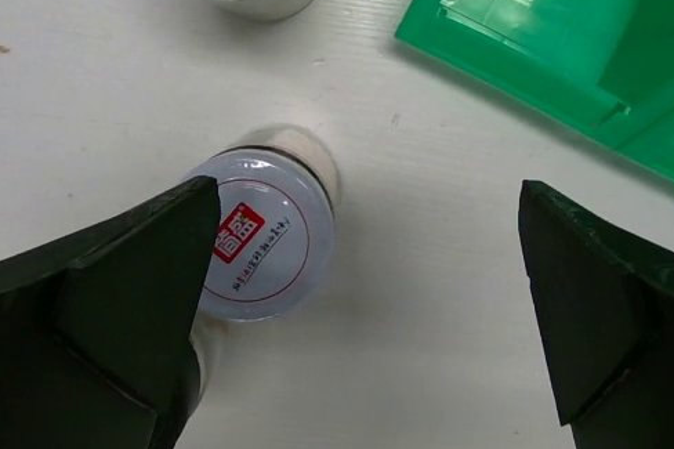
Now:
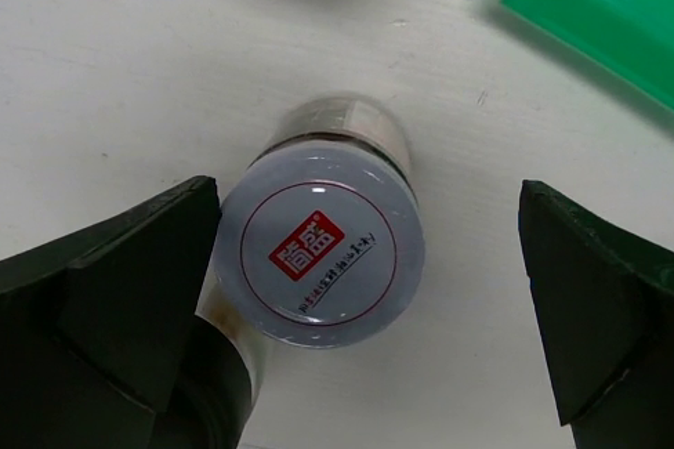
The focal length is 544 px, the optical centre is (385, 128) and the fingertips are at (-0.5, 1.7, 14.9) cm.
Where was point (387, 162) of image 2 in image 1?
[303, 166]
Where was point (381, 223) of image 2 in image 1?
[294, 209]
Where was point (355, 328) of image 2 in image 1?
[278, 302]
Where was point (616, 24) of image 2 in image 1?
[484, 45]
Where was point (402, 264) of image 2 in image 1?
[314, 245]
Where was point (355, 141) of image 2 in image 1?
[276, 150]
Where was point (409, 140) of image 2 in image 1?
[337, 161]
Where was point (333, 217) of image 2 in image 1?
[255, 207]
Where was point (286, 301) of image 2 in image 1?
[222, 283]
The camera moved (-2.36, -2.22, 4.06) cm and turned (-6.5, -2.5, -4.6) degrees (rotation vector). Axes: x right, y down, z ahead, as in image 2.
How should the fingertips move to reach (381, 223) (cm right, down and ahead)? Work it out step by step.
Same point in image 1: (294, 209)
Lens distortion: small
With the camera's turn undone = (294, 209) rotated by (6.5, 2.5, 4.6) degrees = (315, 140)
Parallax in y = 140 - 223 = -83 px
Pixels from centre = 140 - 128 = 12 px
Depth = (focal length × move down - pixels from centre × move ahead) / parallax = (544 × (-2.22) - 12 × 4.06) / (-83) = (-1207.68 - 48.72) / (-83) = -1256.4 / (-83) = 15.1 cm
Right of the camera = (x - centre x) × depth / focal length = (381 - 385) × 15.1 / 544 = -0.1 cm
Down from the camera = (y - centre y) × depth / focal length = (223 - 128) × 15.1 / 544 = 2.6 cm
Offset = (right, down, depth) - fingertips = (-0.1, 2.6, 15.1) - (-0.5, 1.7, 14.9) = (0.4, 0.9, 0.2) cm
If I closed now, would that point be between the fingertips? yes
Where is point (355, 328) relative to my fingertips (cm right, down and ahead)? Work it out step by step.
Same point in image 1: (278, 302)
Lens distortion: small
With the camera's turn undone = (278, 302) rotated by (6.5, 2.5, 4.6) degrees = (294, 227)
Parallax in y = 227 - 328 = -101 px
Pixels from centre = 227 - 128 = 99 px
Depth = (focal length × move down - pixels from centre × move ahead) / parallax = (544 × (-2.22) - 99 × 4.06) / (-101) = (-1207.68 - 401.94) / (-101) = -1609.62 / (-101) = 15.9 cm
Right of the camera = (x - centre x) × depth / focal length = (355 - 385) × 15.9 / 544 = -0.9 cm
Down from the camera = (y - centre y) × depth / focal length = (328 - 128) × 15.9 / 544 = 5.8 cm
Offset = (right, down, depth) - fingertips = (-0.9, 5.8, 15.9) - (-0.5, 1.7, 14.9) = (-0.4, 4.1, 1.0) cm
If I closed now, would that point be between the fingertips? no
